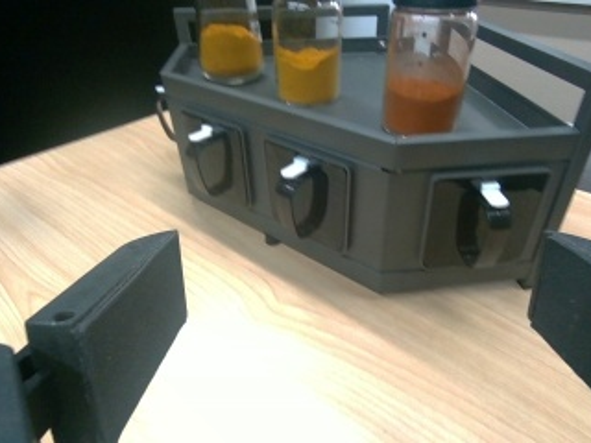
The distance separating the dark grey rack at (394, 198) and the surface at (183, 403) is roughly 16 cm.
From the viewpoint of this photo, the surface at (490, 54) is 148 cm away.
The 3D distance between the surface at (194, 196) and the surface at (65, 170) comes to 18 cm.
